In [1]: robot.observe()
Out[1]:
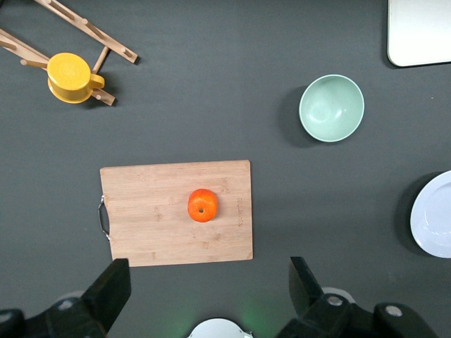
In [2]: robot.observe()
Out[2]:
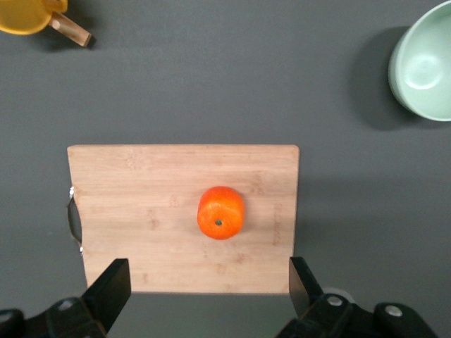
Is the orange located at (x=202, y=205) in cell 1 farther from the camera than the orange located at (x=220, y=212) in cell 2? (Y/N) Y
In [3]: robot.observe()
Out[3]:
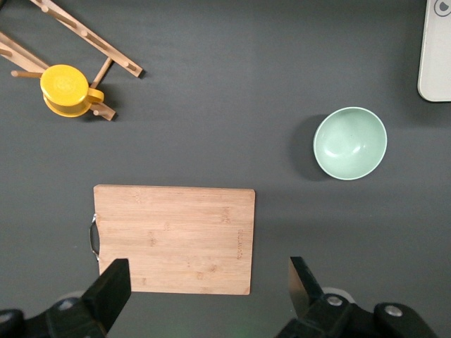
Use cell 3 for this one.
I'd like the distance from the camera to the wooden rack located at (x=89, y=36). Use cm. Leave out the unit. 41.7
